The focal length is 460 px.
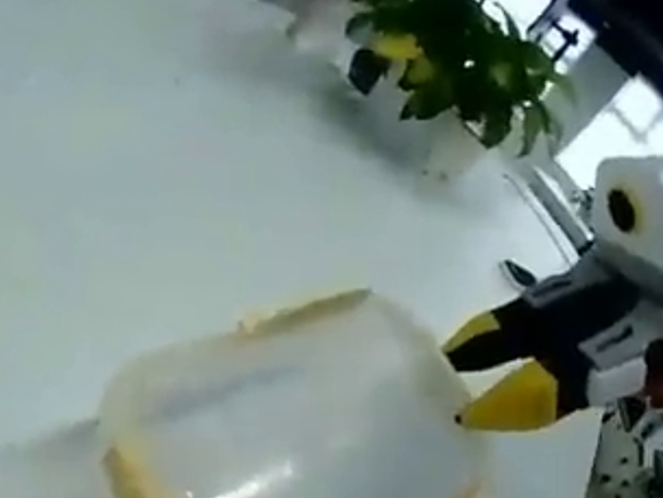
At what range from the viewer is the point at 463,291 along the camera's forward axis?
0.513 metres

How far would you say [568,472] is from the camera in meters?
0.427

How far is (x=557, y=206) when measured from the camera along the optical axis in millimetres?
2414

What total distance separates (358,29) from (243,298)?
0.585 metres

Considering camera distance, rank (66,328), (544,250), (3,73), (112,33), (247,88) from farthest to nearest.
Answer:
(544,250) → (247,88) → (112,33) → (3,73) → (66,328)

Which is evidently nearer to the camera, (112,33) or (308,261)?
(308,261)

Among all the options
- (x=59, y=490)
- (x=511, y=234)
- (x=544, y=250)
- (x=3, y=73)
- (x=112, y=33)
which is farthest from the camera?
(x=544, y=250)

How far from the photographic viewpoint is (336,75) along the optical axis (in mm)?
853

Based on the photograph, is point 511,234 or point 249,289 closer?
point 249,289

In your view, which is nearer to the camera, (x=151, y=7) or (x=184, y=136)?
(x=184, y=136)

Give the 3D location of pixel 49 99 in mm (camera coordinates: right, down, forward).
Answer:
(-207, -123, 293)

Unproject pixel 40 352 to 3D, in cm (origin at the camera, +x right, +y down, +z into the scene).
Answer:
(-12.7, 4.4, 17.0)

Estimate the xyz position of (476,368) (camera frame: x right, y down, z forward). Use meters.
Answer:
(0.088, 0.067, 0.259)

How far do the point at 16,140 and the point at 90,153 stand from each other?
53 mm

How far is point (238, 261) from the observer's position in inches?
11.75

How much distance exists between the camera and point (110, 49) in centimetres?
40.5

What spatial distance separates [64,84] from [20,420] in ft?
0.941

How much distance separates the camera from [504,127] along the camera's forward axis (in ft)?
2.065

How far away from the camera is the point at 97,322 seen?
0.201 m

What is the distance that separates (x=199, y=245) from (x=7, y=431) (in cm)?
16.9

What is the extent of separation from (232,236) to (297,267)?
0.177 ft

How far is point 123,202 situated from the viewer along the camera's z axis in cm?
26.8

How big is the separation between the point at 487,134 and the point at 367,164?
21.0 cm
